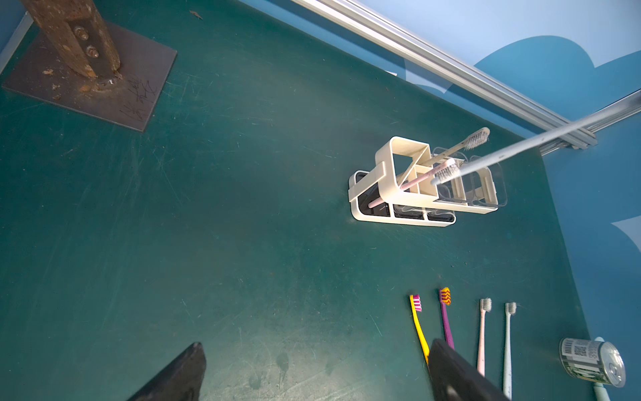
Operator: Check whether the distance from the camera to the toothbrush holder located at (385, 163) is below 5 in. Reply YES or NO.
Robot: NO
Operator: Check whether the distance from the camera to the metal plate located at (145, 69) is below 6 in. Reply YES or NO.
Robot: NO
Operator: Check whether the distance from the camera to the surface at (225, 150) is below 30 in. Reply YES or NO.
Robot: YES
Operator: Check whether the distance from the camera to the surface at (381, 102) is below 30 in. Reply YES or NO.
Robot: YES
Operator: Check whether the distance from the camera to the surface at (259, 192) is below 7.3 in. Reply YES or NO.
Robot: NO
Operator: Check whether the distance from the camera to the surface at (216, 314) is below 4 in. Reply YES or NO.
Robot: NO
